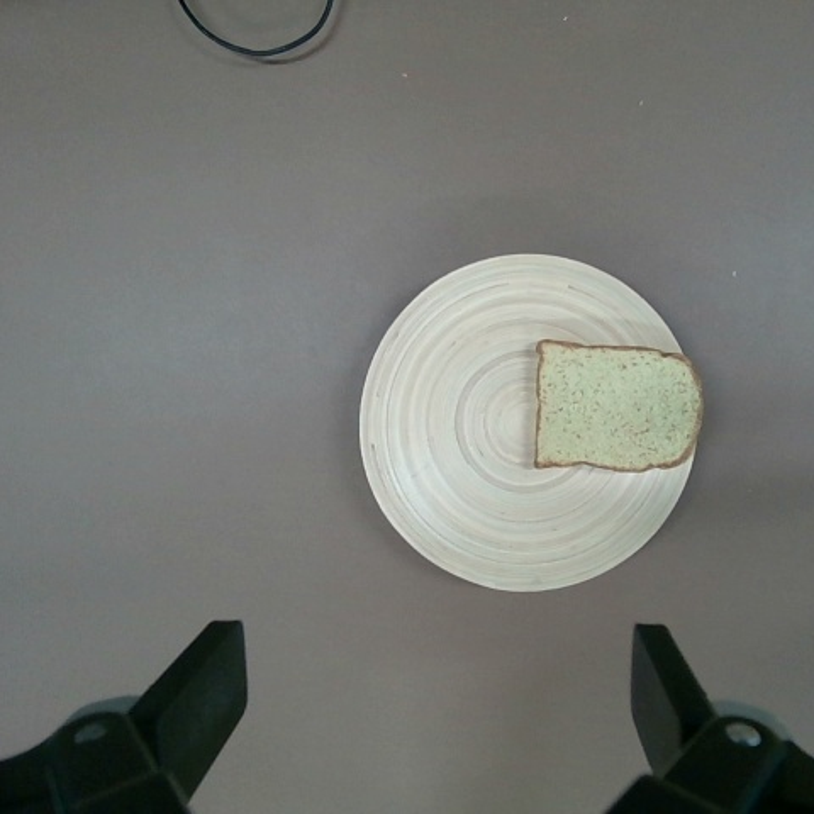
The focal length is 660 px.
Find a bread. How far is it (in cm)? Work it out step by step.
Location: (619, 407)
Opposite edges: (537, 403), (702, 410)
Size in pixels = sqrt((702 - 537)^2 + (410 - 403)^2) = 165 px
Actual size: about 14.2 cm
Depth = focal length * actual size / size in pixels = 660 * 14.2 / 165 = 56.8 cm
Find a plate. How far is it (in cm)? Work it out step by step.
Location: (458, 484)
Opposite edges: (505, 256), (540, 588)
Size in pixels = sqrt((540 - 505)^2 + (588 - 256)^2) = 334 px
Actual size: about 30.3 cm
Depth = focal length * actual size / size in pixels = 660 * 30.3 / 334 = 59.9 cm
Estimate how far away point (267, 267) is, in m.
0.614
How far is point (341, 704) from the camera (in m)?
0.647
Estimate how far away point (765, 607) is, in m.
0.639
